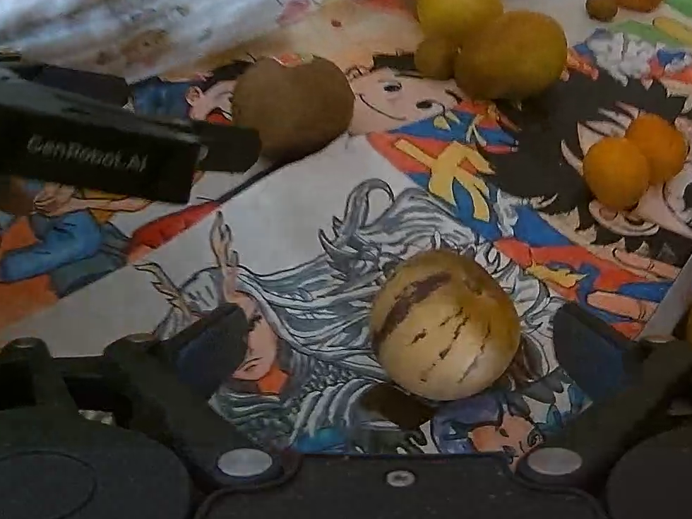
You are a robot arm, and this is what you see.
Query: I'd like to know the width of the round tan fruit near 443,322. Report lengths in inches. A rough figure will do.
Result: The round tan fruit near 443,322: about 2 inches.
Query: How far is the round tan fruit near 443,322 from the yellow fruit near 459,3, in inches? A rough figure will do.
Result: Looks like 10 inches.
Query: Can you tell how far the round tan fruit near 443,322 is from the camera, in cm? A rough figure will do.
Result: Somewhere near 15 centimeters.
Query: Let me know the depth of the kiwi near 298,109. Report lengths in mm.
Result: I'd say 245 millimeters.
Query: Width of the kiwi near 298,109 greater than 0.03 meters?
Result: Yes.
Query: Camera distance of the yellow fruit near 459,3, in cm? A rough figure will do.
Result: About 35 centimeters from the camera.
